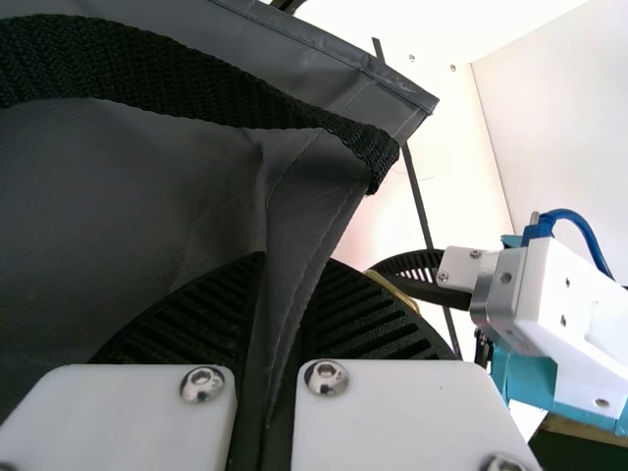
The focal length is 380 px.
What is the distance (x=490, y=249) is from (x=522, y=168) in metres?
0.178

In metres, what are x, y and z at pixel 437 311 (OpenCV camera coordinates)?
(0.170, 0.113, 0.527)

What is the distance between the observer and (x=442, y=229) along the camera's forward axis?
0.572m

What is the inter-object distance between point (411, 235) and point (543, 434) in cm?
228.2

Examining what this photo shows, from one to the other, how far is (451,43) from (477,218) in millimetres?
298

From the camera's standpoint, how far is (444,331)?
0.530 m

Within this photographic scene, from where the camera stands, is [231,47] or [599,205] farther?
[599,205]

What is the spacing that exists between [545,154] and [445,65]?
0.238 m

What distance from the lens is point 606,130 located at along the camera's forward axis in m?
0.608

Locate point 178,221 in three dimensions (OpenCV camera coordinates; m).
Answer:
(-0.071, -0.004, 0.199)

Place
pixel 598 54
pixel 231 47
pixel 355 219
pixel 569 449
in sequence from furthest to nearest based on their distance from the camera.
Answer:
pixel 569 449, pixel 598 54, pixel 355 219, pixel 231 47

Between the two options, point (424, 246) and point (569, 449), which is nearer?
point (424, 246)

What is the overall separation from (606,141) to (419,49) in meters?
0.336

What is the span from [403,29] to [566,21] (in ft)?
1.004

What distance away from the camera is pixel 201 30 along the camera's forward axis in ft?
0.710

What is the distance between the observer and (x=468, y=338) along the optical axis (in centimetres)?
56.5

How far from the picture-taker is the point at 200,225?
0.684ft

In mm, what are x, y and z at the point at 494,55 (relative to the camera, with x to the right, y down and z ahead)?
(339, -328, 715)

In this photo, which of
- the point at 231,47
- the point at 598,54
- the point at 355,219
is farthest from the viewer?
the point at 598,54

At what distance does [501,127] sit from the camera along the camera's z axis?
722mm

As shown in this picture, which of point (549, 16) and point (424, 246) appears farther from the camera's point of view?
point (549, 16)

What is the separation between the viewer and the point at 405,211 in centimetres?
52.2

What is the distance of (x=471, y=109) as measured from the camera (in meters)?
0.708
